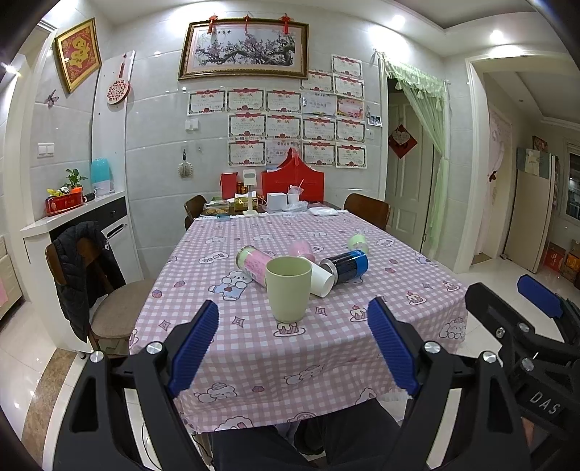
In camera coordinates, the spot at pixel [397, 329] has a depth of 8.4 centimetres.
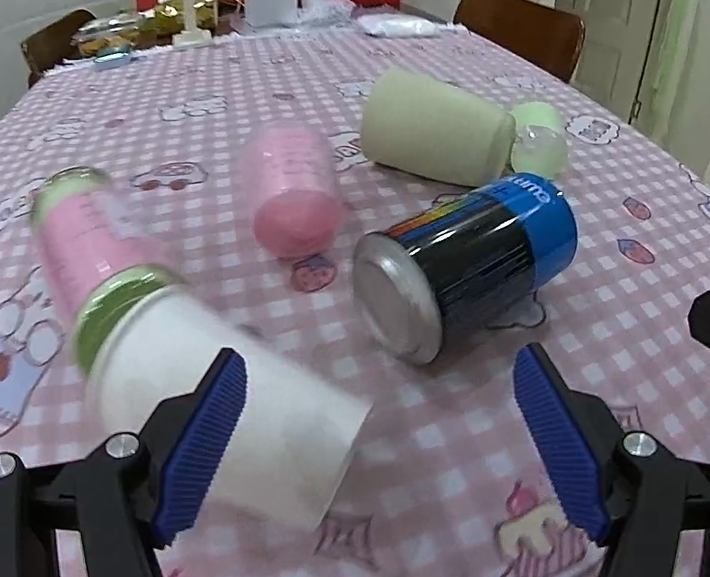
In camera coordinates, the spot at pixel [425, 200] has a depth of 33.2 centimetres.
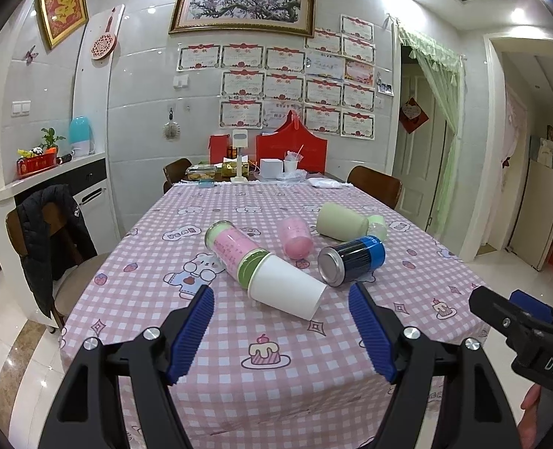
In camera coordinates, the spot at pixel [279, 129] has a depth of 136.5 centimetres.
